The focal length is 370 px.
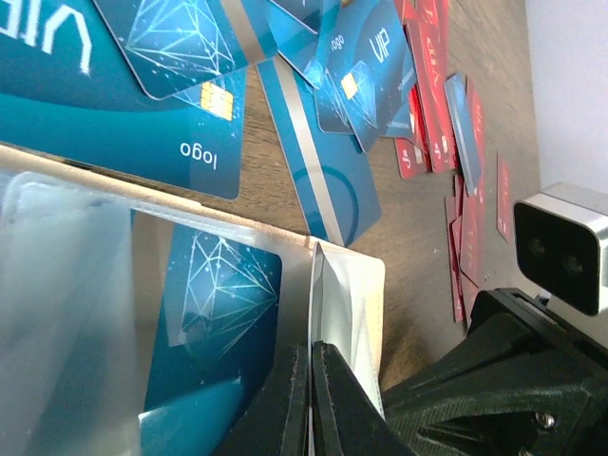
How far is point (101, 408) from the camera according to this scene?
70 mm

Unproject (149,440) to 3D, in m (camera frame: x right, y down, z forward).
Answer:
(-0.033, 0.044, 0.078)

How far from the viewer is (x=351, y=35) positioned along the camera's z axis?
0.16 meters

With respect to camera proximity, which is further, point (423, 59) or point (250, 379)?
point (423, 59)

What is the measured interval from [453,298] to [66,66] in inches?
9.42

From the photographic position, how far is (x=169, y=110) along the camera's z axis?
0.09 m

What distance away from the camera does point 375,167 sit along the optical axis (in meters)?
0.17

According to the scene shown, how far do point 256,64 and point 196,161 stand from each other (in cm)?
4.0

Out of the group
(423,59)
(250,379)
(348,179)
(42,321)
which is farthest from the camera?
(423,59)

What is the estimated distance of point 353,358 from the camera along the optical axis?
133 mm

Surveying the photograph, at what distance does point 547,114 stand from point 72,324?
2.547 feet

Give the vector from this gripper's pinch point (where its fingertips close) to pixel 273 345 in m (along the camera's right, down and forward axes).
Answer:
(-0.011, -0.002, 0.013)

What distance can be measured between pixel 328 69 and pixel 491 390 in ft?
0.46

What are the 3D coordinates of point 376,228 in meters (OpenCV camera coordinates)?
(0.032, -0.001, 0.172)

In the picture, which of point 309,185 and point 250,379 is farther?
point 309,185

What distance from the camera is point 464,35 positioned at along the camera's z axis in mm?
313

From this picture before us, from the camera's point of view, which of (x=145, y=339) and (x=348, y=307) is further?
(x=348, y=307)

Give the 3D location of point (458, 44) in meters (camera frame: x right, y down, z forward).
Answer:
(0.121, -0.150, 0.296)

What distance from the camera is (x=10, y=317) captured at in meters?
0.06

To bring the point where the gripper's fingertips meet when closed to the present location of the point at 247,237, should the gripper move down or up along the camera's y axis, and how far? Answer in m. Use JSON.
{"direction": "up", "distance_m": 0.033}

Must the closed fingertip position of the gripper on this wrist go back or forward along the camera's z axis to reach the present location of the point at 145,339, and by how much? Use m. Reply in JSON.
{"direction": "back", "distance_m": 0.017}

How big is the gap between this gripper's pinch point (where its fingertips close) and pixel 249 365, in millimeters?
18

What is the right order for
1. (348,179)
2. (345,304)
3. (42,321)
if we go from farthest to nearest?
(348,179) > (345,304) > (42,321)

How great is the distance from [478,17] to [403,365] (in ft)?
1.13

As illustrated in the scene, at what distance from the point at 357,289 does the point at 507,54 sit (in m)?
0.46

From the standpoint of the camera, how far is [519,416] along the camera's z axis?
6.04 inches

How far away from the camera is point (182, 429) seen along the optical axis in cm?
8.5
